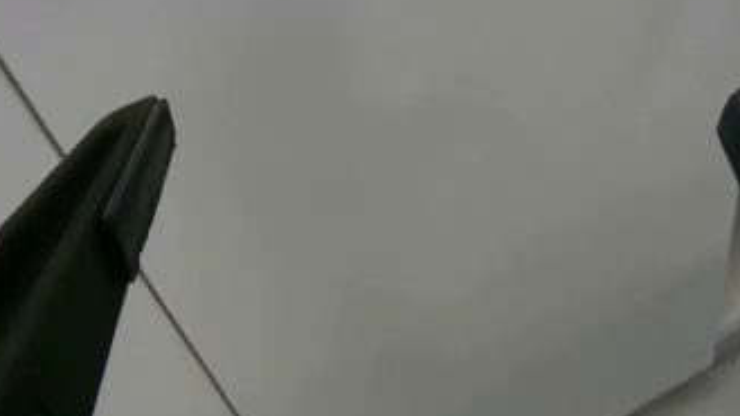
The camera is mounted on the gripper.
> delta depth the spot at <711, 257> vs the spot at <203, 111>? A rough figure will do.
Something like 24 cm.
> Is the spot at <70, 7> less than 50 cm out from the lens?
yes
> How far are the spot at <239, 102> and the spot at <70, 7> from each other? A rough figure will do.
Around 8 cm.
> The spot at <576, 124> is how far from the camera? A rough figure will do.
Its depth is about 41 cm.
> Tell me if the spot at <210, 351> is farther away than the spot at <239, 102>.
yes
